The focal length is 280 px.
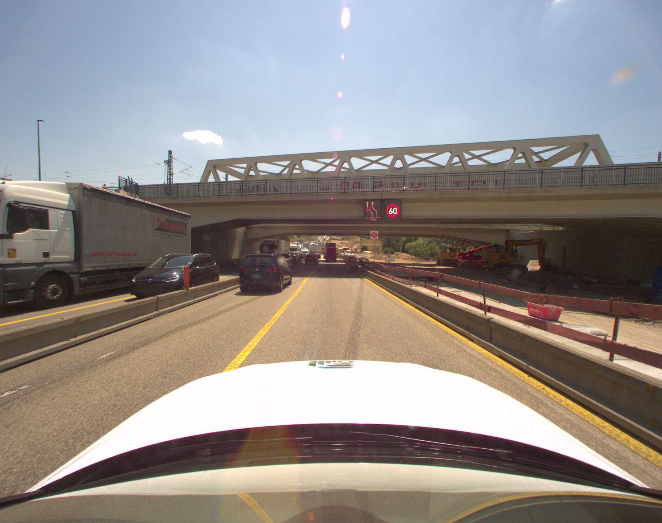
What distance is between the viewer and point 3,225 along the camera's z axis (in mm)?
8343

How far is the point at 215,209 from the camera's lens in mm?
26745

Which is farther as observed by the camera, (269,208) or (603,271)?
(603,271)

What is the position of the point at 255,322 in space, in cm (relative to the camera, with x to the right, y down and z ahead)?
(-174, 138, 631)

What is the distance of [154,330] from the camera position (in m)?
5.70

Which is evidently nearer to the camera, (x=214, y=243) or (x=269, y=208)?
(x=269, y=208)

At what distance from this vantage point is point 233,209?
1035 inches

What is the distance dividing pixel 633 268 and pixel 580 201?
15.6 metres

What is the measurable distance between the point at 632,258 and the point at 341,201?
3011 centimetres

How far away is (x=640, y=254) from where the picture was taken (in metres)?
27.4

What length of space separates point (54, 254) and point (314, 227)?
48.1 m

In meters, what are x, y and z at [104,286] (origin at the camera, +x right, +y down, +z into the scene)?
(-8.25, 0.88, 9.97)

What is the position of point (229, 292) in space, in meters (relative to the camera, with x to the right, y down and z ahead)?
(-4.35, 1.29, 11.79)

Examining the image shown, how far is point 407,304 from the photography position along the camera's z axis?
8.81 metres

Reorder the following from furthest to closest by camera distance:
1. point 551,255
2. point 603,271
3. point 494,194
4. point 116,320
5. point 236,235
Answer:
point 236,235 → point 551,255 → point 603,271 → point 494,194 → point 116,320

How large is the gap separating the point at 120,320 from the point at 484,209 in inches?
909

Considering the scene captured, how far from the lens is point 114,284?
1047 cm

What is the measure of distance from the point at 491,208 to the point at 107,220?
23.5m

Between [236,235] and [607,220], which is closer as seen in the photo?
[607,220]

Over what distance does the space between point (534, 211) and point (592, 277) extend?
12.6 m

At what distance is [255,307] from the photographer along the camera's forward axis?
8326 millimetres

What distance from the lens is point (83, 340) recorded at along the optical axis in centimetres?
485

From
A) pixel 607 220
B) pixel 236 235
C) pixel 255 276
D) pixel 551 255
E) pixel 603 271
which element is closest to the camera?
pixel 255 276
